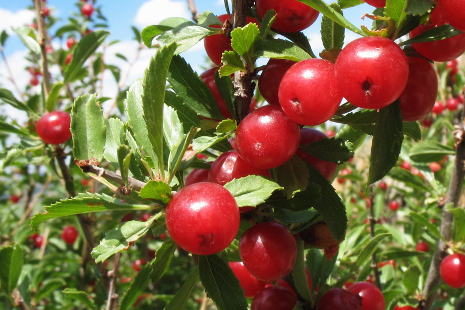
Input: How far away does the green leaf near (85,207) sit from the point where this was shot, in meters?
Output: 0.092 m.
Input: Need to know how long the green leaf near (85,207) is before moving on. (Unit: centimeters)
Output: 2.0 cm.
